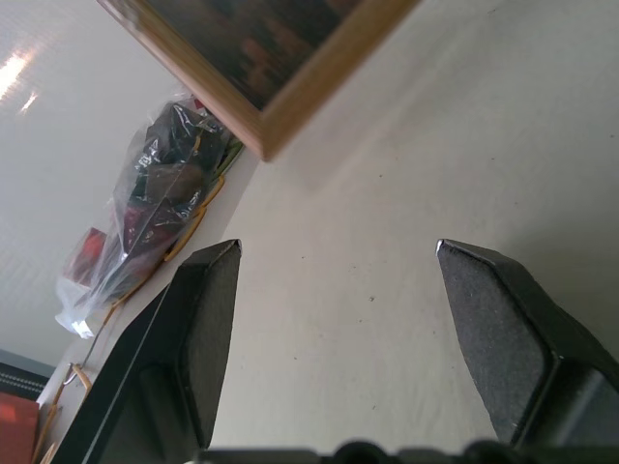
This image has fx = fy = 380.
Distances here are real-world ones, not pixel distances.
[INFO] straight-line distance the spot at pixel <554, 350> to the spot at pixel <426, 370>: 4.0 cm
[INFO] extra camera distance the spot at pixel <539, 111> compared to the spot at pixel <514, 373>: 4.5 cm
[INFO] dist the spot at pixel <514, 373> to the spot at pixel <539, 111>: 8.4 cm
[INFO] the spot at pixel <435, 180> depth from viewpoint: 13.6 cm
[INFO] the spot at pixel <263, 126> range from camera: 16.9 cm
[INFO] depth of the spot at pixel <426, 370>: 9.5 cm
